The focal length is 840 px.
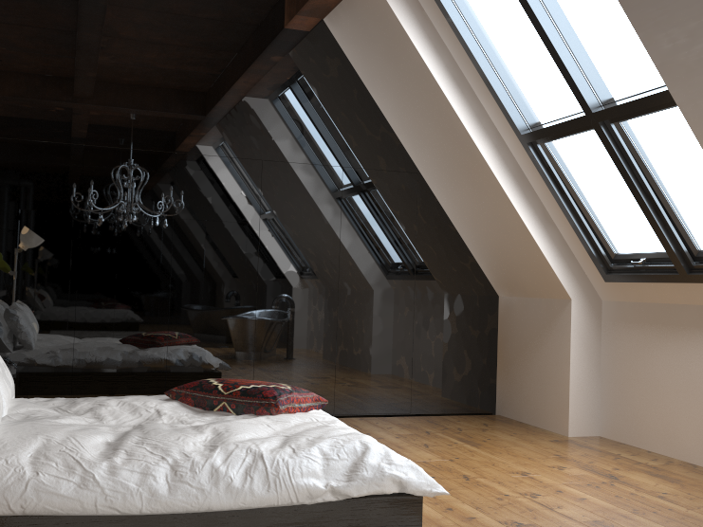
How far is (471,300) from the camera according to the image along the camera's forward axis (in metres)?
7.12

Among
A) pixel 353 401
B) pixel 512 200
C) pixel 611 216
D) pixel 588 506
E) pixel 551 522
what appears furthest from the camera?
pixel 353 401

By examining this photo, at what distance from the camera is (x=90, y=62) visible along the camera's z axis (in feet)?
20.2

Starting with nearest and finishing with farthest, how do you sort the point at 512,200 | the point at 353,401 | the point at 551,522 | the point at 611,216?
the point at 551,522
the point at 611,216
the point at 512,200
the point at 353,401

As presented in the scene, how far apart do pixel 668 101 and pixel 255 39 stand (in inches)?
132

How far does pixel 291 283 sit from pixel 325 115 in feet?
4.53

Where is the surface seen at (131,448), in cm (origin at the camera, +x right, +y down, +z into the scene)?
(-84, 71, 326)

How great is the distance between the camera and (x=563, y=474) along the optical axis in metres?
4.87

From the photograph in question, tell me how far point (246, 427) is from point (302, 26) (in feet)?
12.6

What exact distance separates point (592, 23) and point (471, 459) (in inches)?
105

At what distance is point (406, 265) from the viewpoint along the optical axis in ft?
22.7

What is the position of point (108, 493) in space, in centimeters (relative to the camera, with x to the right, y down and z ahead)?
(-87, 83, 305)

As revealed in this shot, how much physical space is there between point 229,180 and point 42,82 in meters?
1.50

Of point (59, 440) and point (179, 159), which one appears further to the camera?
point (179, 159)

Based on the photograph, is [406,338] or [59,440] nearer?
[59,440]

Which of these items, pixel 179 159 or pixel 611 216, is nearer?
pixel 611 216

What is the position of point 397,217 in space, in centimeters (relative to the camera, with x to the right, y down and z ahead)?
(38, -38, 691)

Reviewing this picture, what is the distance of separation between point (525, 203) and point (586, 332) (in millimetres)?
1070

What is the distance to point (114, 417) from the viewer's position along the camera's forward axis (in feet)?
13.1

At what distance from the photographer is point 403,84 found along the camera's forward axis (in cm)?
628

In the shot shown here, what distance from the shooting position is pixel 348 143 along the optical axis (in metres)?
6.78

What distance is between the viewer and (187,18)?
6378 mm

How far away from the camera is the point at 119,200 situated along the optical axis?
620 centimetres
